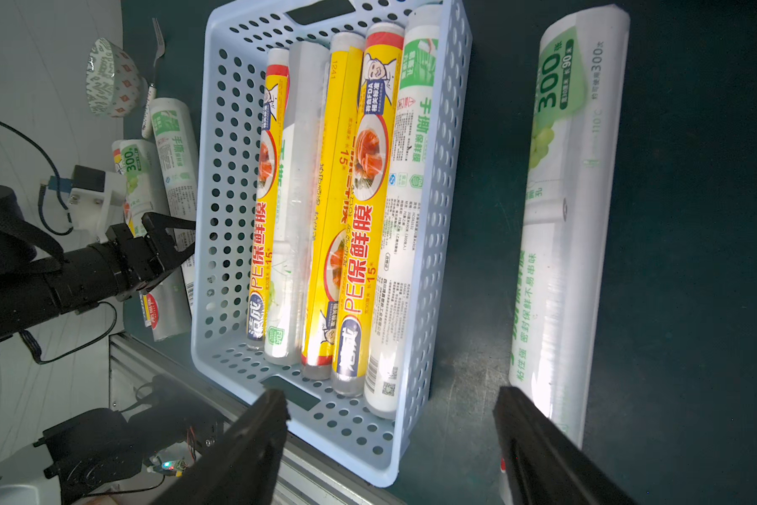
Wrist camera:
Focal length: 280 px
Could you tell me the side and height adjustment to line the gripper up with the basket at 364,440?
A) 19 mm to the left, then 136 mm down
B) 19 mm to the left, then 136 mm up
A)
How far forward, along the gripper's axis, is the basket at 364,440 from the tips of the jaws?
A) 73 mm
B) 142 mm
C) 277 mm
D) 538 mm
A)
